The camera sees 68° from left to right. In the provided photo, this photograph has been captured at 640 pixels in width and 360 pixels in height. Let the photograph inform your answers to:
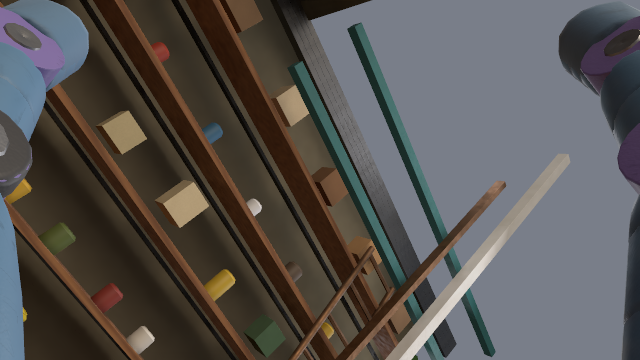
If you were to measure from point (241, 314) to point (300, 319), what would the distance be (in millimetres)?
469

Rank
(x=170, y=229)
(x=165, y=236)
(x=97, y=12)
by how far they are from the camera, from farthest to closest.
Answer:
(x=170, y=229)
(x=97, y=12)
(x=165, y=236)

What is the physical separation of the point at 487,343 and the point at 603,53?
15.228 ft

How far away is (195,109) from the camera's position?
3283 millimetres

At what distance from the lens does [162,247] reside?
2.808 metres

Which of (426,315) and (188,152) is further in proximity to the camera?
(426,315)

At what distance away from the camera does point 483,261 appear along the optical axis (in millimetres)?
3927

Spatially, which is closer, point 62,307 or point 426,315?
point 62,307

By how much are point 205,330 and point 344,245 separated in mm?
1194

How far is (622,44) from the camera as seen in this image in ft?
0.350

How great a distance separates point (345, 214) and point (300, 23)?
1.651m

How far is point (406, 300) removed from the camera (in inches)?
141.41

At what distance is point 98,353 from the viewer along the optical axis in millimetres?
3037

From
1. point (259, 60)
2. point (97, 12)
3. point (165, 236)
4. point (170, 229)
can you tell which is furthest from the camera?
point (259, 60)

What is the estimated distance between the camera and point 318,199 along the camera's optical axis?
3.294m

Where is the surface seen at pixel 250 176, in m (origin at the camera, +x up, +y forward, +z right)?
(0.027, 3.582, -0.526)

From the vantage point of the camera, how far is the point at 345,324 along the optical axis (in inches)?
168.58

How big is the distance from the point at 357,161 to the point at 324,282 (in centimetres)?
108.7

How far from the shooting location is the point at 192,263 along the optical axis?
3.364m

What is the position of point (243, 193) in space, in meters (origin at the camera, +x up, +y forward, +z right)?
(-0.102, 3.559, -0.576)

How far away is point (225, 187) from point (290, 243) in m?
1.083

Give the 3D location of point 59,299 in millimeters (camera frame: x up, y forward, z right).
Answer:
(-727, 2876, -1584)

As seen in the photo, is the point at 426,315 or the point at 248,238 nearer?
the point at 248,238
